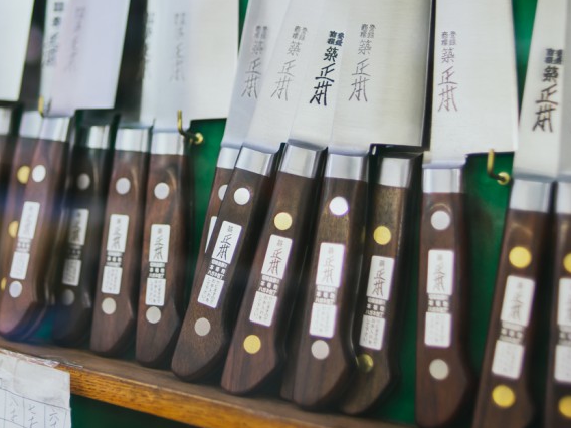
range to the knife handle located at (443,302) - 493 millimeters
range to the wooden knife handle located at (380,286) - 510 millimeters
range to pixel (517,4) - 542 millimeters
range to pixel (354,223) - 515 millimeters
range to pixel (126,338) - 562 millimeters
range to pixel (569,343) - 466 millimeters
